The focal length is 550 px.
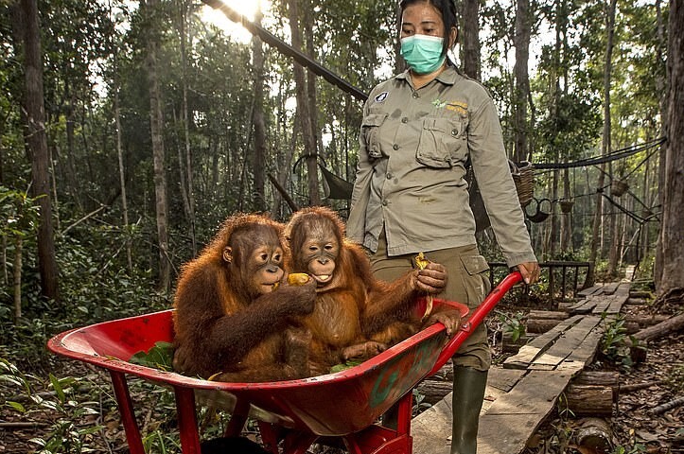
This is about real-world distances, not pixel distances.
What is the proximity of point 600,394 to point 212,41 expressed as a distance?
72.6ft

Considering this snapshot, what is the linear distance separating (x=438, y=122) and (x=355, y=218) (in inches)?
24.9

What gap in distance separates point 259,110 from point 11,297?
11.2 metres

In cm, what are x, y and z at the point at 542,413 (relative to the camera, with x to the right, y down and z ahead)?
(122, 114, 339)

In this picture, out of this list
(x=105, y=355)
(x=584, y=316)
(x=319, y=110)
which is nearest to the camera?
(x=105, y=355)

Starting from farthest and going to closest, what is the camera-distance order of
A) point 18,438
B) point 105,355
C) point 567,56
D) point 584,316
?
1. point 567,56
2. point 584,316
3. point 18,438
4. point 105,355

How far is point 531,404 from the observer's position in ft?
11.7

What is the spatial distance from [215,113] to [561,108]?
46.3 feet

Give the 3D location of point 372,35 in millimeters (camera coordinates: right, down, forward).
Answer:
(633, -4073, 11882)

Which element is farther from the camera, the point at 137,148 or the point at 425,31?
the point at 137,148

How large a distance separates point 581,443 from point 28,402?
147 inches

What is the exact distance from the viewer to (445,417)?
130 inches

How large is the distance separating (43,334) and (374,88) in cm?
421

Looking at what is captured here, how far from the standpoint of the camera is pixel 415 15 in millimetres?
2479

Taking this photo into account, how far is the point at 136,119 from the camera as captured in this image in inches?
810

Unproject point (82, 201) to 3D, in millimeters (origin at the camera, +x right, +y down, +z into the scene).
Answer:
(-7829, -757, 16321)

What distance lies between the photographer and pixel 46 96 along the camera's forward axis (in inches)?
510

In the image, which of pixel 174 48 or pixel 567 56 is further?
pixel 174 48

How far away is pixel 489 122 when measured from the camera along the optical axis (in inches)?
100

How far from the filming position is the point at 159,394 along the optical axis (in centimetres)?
413

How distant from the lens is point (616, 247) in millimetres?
18884

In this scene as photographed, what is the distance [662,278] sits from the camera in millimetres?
8263

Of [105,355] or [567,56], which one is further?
[567,56]
